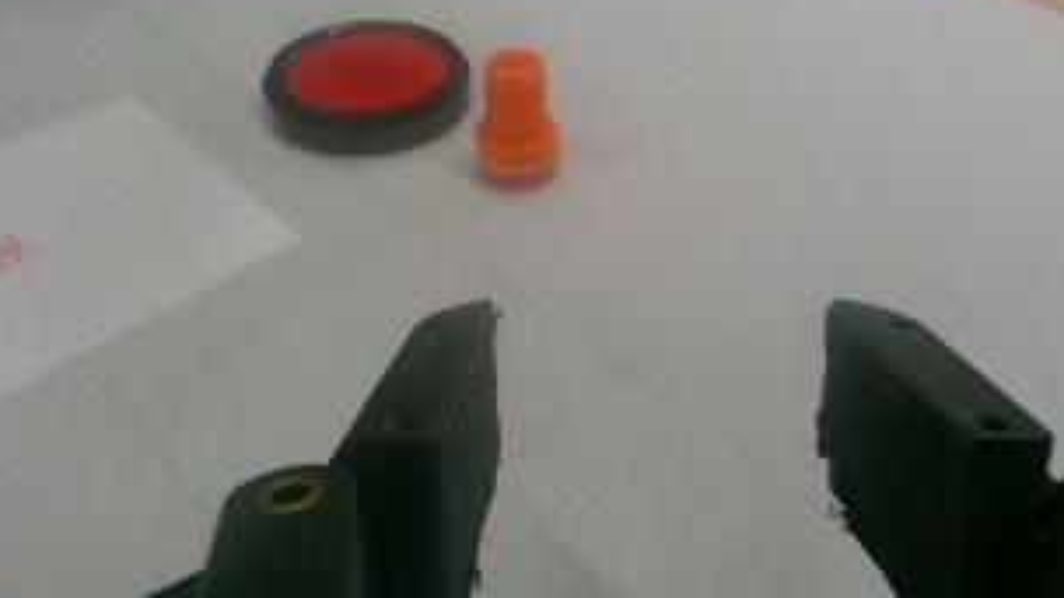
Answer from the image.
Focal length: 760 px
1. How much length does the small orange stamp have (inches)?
It's 1.6 inches long.
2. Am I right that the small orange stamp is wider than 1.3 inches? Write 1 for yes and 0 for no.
0
